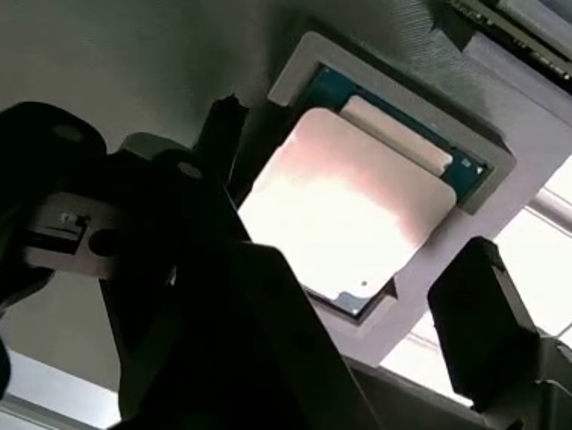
Which is at less depth: point (178, 102) or point (566, 292)?

Point (178, 102)

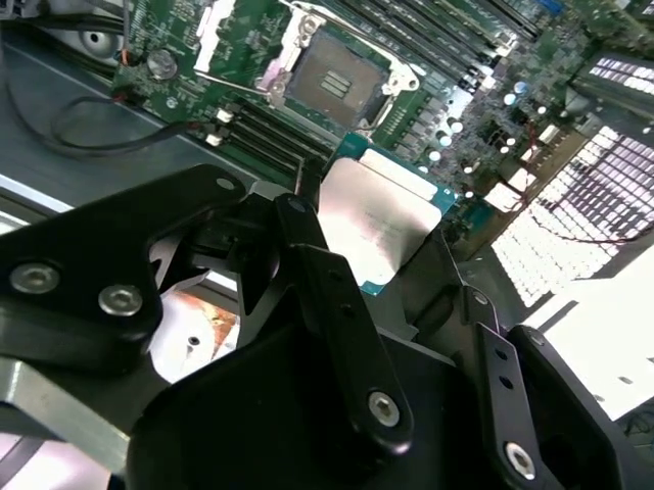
Which is at less depth: point (573, 244) or point (348, 217)?

Point (348, 217)

